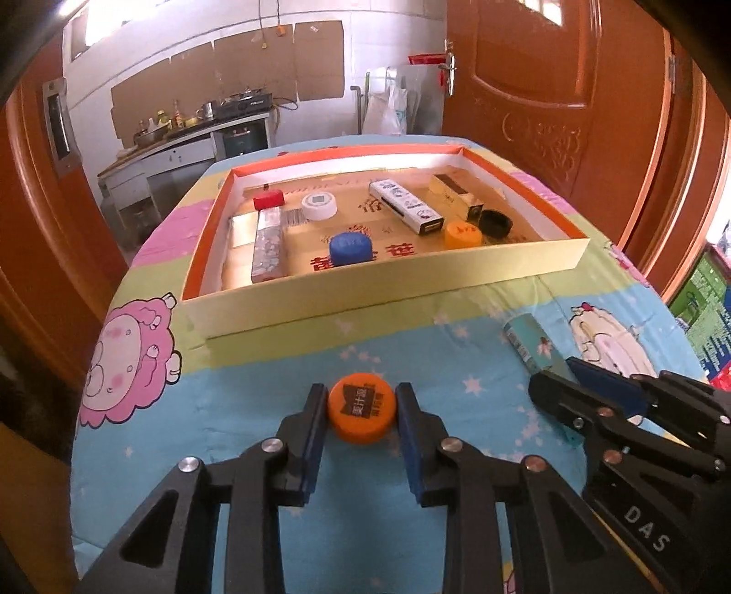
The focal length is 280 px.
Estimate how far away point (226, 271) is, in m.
0.189
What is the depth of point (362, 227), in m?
0.216
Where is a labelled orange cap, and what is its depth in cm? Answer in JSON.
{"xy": [361, 403], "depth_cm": 11.2}
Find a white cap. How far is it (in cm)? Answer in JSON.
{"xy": [318, 205], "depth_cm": 21.4}
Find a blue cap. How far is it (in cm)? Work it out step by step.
Position in the image: (348, 248)
Edges: (329, 251), (372, 244)
Span in the image = √((372 - 329)² + (251 - 244)²) = 44 px
Real span ≈ 2.9 cm
Depth = focal length · real span / span in the image = 280 · 2.9 / 44 = 18.5 cm
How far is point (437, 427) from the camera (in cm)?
8.9
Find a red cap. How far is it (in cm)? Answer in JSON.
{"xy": [265, 198], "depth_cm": 23.3}
